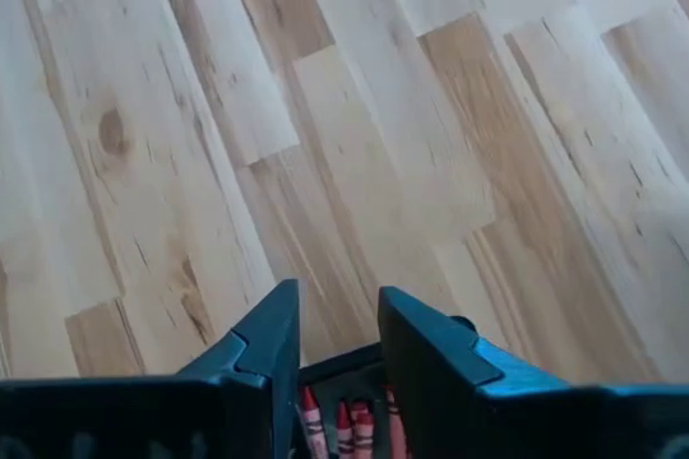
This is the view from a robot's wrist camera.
Input: How far are you from the red crayon at (315, 431)? Measure from the fingertips.
(1) 8.2 centimetres (2) 13.3 centimetres
Output: 2
